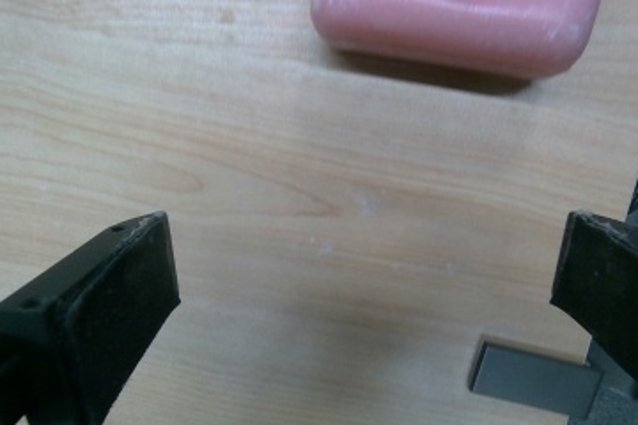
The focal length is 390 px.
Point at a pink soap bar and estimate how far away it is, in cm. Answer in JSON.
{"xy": [520, 39], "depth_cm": 10.1}
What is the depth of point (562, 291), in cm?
9.2
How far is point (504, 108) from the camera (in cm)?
13.0
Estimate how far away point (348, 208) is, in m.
0.14
